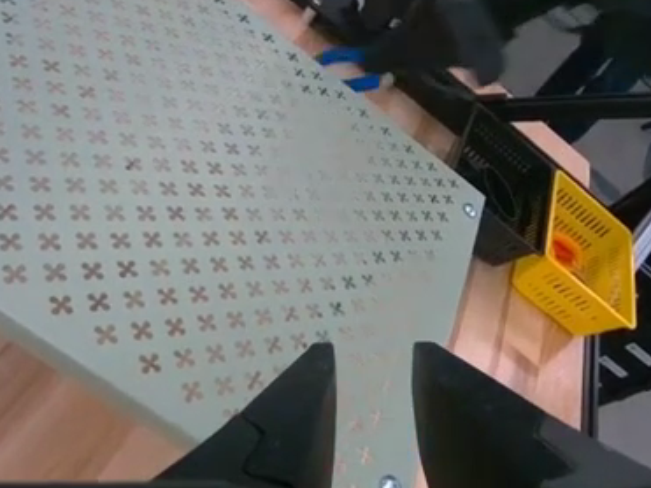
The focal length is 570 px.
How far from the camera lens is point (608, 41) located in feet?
0.997

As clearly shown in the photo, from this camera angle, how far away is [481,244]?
0.524 meters

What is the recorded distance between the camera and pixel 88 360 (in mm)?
168

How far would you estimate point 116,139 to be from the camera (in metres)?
0.218

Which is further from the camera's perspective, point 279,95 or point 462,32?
point 462,32

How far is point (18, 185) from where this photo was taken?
7.38 inches

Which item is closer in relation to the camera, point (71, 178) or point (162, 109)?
point (71, 178)

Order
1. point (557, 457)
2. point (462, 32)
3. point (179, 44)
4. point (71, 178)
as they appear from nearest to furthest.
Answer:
1. point (557, 457)
2. point (71, 178)
3. point (179, 44)
4. point (462, 32)

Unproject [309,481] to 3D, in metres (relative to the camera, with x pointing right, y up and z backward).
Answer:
(-0.002, -0.027, -0.064)

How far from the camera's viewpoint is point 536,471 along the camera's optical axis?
0.194ft

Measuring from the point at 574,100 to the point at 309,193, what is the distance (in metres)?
0.447

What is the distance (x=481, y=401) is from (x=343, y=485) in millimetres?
127

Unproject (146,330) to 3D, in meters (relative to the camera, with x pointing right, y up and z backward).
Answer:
(-0.058, -0.028, -0.182)

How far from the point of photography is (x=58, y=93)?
8.51 inches

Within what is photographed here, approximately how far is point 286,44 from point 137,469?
238 mm

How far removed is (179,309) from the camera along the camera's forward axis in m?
0.193

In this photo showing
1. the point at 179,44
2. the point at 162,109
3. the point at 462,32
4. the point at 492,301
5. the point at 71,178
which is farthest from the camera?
the point at 492,301

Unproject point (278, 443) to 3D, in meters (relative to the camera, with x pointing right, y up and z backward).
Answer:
(-0.006, -0.023, -0.065)

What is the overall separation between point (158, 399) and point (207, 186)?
9.1cm

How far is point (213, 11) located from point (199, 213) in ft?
0.432

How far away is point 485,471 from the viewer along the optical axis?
0.225 feet

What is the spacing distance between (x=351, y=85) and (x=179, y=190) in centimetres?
40.3

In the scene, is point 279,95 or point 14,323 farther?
point 279,95
